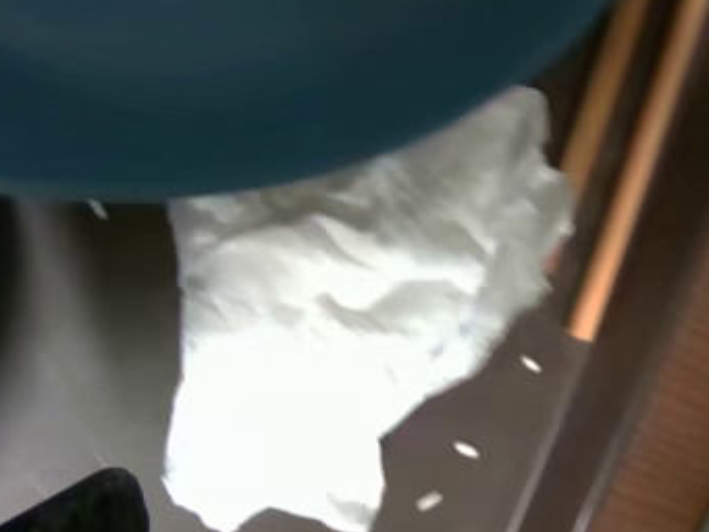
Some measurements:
How far is point (113,121) from me, looking through this camera (m)? Round it.
It's roughly 0.12 m from the lens.
the depth at point (335,32) (m)? Round it.
I'd say 0.13 m.
What's the depth of point (628,192) in this frame (m)? Round it.
Depth: 0.17 m.
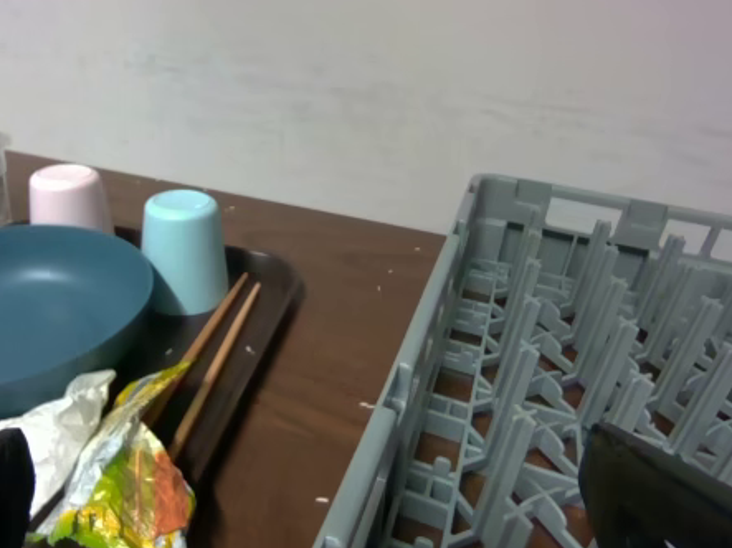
How far is point (119,459) from me, looking through this camera (m)? Round it.
It's roughly 0.23 m from the lens.
the depth at point (646,479) (m)? Round it.
I'd say 0.08 m.
What's the depth of point (663,425) in this frame (m)? Round it.
Depth: 0.39 m.
